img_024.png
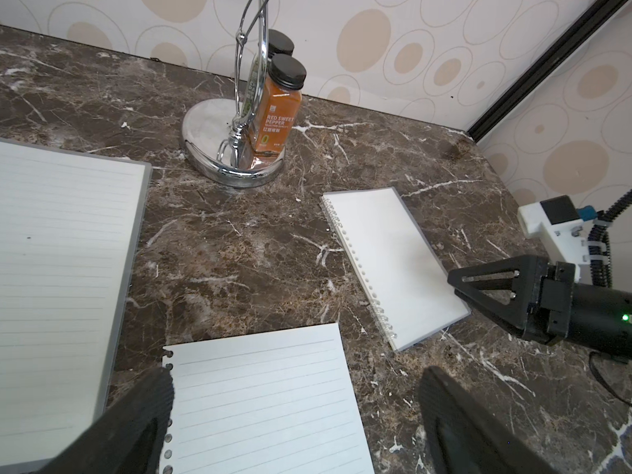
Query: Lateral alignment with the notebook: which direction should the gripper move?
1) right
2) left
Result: 1)
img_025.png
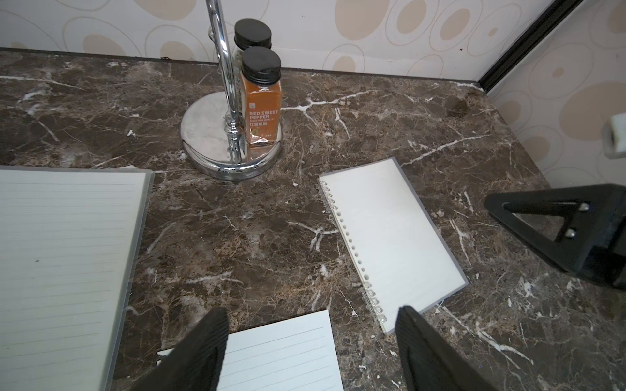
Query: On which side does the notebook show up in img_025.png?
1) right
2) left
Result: 1)
